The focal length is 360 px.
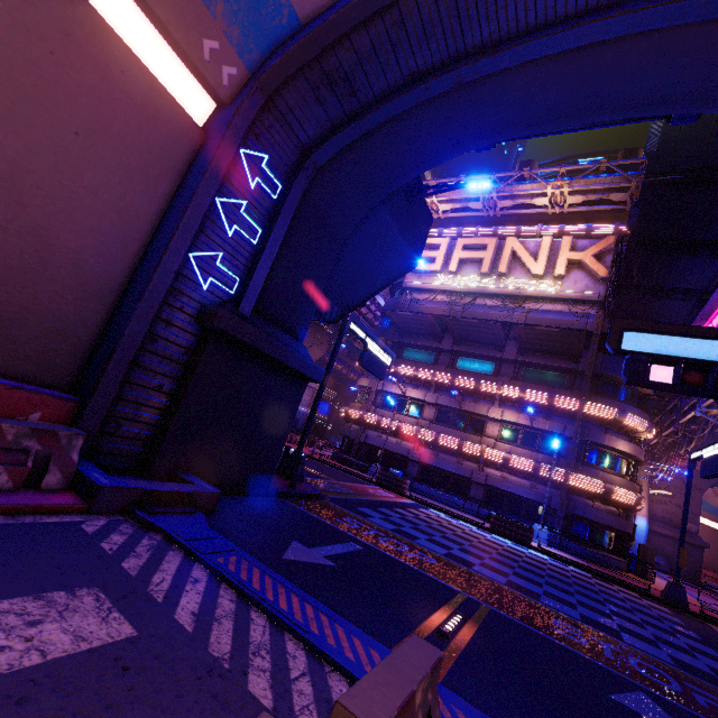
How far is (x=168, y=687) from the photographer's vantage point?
2.92 metres

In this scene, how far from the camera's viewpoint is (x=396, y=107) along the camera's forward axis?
918cm

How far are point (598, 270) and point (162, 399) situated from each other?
27.9 meters

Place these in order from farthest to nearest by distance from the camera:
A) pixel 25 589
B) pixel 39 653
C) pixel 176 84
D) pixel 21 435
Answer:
1. pixel 176 84
2. pixel 21 435
3. pixel 25 589
4. pixel 39 653

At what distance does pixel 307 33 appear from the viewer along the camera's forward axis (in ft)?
25.2

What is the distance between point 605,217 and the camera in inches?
1167

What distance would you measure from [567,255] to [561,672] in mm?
27035

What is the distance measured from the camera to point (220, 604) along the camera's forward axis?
14.2 feet

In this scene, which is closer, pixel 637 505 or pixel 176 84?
pixel 176 84

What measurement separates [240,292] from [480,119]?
8281 millimetres

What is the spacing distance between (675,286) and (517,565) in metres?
17.7

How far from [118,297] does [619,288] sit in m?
25.1

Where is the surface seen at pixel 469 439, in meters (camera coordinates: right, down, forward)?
(8.19, 5.95, 26.61)

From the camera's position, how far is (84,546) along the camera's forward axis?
179 inches

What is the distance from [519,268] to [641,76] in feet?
69.2

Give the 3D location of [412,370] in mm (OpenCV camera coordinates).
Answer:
(4418, 977, 29766)

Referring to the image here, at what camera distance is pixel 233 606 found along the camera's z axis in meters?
4.38

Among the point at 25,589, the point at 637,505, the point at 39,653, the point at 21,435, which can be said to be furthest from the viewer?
the point at 637,505

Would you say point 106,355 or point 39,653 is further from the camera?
point 106,355

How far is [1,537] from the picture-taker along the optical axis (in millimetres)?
4125

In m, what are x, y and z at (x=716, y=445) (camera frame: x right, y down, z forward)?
(15.07, 3.67, 15.14)

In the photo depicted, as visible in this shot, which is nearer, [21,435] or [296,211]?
[21,435]

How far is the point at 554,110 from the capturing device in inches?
375
